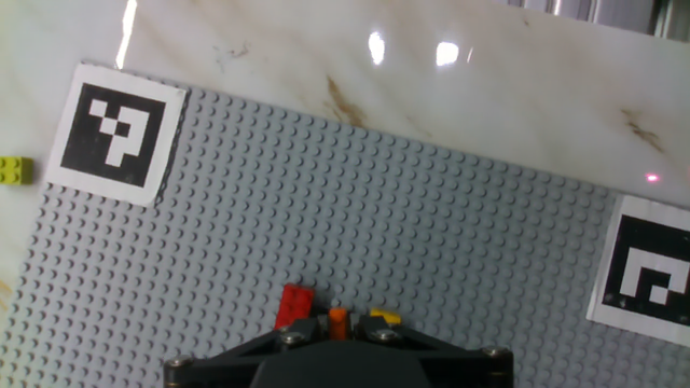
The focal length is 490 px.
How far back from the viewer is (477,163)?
10.65 inches

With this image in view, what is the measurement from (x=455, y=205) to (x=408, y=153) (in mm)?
39

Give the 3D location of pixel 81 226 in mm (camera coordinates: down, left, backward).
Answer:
(21, 151, -278)

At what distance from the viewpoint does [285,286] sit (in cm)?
26.5

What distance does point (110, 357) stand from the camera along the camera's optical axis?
274 millimetres

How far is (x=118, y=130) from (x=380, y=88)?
0.497 feet

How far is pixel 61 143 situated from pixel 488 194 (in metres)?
0.244

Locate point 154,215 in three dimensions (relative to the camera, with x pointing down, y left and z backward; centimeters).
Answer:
(1.4, 10.9, -27.6)

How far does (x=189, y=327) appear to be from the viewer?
27.3 cm

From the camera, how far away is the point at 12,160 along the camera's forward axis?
0.895 ft

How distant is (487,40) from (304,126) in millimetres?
115

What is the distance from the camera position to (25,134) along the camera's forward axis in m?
0.283

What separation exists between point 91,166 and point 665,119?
0.324 metres

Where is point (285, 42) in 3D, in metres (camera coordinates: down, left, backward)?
(-0.085, 0.036, -0.281)

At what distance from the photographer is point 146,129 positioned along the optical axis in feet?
0.915

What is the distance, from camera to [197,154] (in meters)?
0.278

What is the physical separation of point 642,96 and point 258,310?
9.65 inches

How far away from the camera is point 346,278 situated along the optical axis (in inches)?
10.68
